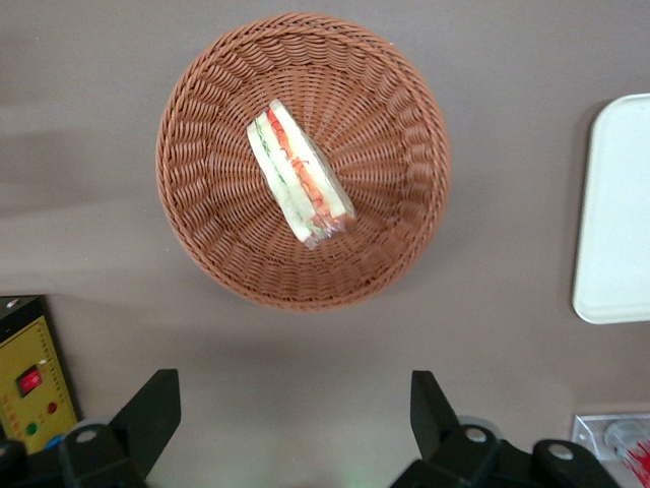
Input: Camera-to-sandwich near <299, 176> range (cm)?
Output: 34.8cm
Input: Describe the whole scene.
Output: A wrapped sandwich lies in a round woven basket on a grey surface, with a pale tray to the right. A yellow and black box with coloured buttons sits at the lower left, and a clear container with something red and white is at the lower right. Two black gripper fingers reach in from the bottom.
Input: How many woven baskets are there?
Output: There is one woven basket.
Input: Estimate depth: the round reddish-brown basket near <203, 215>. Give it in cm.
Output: 43.5cm
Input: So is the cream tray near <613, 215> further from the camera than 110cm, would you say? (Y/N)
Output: N
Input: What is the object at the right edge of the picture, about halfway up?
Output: It is a pale, flat tray with rounded corners, partly cut off by the edge of the picture.
